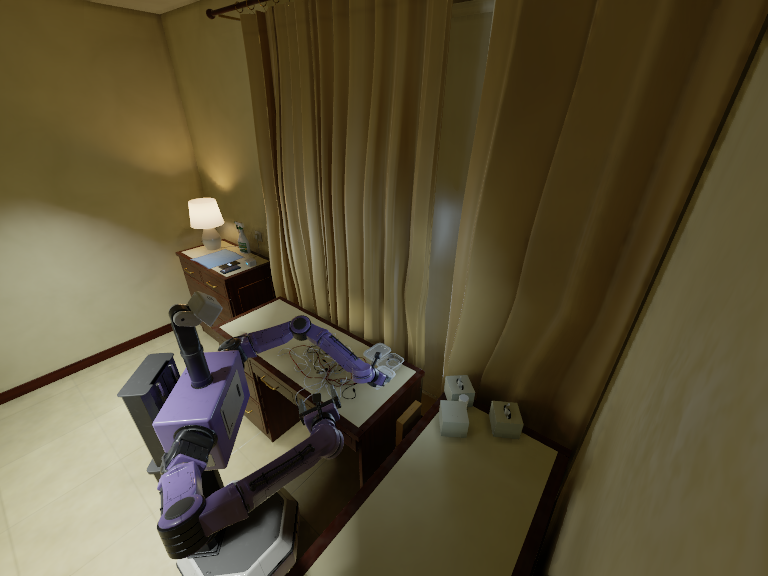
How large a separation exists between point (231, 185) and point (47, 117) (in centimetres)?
115.0

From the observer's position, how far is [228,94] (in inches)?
91.96

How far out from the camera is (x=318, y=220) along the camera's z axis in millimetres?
1868

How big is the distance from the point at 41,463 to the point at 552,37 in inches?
131.95

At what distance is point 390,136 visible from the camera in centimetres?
140.4

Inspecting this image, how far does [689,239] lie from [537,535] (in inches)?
38.16

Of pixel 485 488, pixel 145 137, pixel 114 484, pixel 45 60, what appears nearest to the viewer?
pixel 485 488

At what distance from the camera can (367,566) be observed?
98.6 cm

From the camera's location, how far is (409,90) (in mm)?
1301

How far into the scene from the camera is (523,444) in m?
1.35

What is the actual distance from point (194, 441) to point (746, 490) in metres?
1.17

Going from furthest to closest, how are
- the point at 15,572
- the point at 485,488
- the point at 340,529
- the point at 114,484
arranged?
the point at 114,484
the point at 15,572
the point at 485,488
the point at 340,529

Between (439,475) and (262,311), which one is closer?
(439,475)

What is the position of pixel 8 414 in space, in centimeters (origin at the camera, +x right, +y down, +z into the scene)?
(-268.3, 90.4, 238.6)

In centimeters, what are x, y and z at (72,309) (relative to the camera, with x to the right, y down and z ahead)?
(-245.0, 16.9, 262.6)

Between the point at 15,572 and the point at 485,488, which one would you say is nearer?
the point at 485,488

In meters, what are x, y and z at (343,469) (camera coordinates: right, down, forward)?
(-0.248, 1.112, 2.045)

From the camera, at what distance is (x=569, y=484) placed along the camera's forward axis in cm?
143.6

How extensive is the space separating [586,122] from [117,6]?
10.304 ft

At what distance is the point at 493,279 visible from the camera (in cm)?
131.5

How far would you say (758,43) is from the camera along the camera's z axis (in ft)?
2.81

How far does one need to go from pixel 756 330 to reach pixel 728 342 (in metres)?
0.06

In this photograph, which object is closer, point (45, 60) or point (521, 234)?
point (521, 234)
